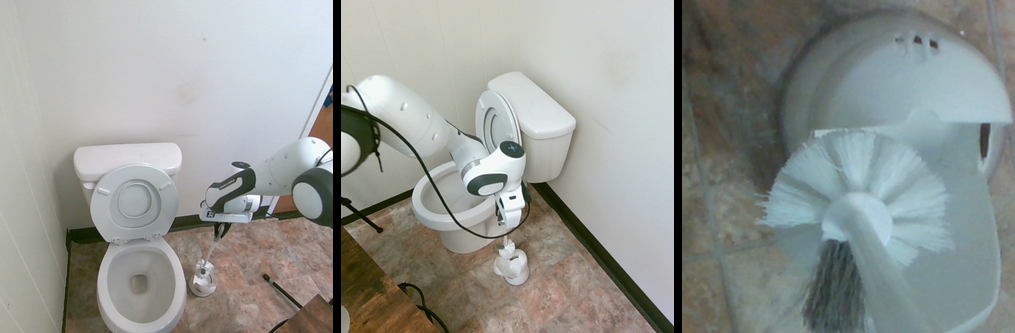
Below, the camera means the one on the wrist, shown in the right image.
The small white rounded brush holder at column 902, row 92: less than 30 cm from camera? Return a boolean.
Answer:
False
